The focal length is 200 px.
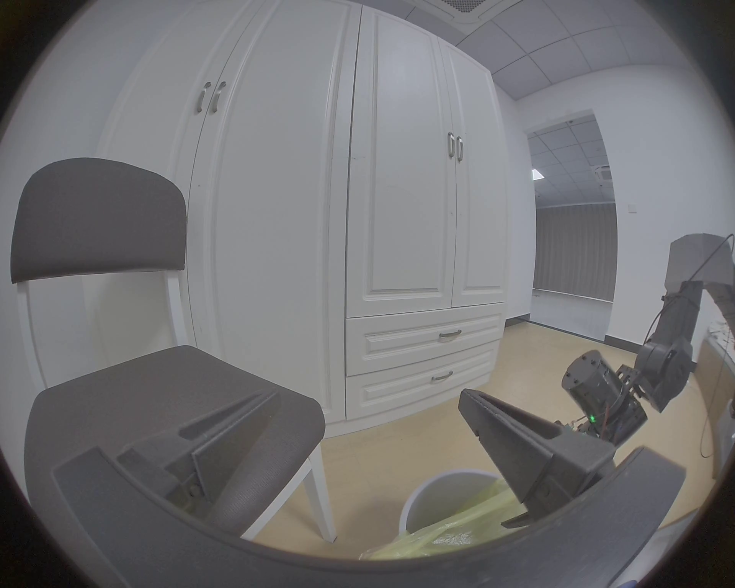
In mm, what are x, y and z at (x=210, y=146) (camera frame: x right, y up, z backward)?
(-383, 362, -331)

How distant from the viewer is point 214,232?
381 mm

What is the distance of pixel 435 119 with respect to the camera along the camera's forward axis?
54.5cm

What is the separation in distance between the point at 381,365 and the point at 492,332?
1.886 feet

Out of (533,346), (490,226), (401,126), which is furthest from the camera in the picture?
(533,346)

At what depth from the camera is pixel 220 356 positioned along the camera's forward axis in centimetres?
42.7

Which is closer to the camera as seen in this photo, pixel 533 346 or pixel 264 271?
pixel 264 271

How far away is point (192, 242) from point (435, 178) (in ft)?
2.364

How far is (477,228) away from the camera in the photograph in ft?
2.273

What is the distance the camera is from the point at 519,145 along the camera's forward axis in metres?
1.567

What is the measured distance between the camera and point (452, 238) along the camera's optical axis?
0.647 m

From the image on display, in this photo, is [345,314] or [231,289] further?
[345,314]

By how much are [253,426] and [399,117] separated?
30.38 inches

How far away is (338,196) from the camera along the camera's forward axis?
0.479 metres

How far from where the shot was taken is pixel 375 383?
2.034 feet

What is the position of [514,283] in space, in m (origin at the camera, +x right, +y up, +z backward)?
(1.523, 0.120, -1.762)

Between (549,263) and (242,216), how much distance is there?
7722mm

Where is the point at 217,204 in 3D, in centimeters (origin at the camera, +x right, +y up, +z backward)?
(-35.1, 21.1, -37.2)

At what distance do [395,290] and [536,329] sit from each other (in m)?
2.155

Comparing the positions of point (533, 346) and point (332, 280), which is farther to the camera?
point (533, 346)

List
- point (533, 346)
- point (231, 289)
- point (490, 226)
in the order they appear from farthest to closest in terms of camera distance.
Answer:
point (533, 346)
point (490, 226)
point (231, 289)

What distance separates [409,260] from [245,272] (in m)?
0.453

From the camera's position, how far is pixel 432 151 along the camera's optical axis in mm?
562
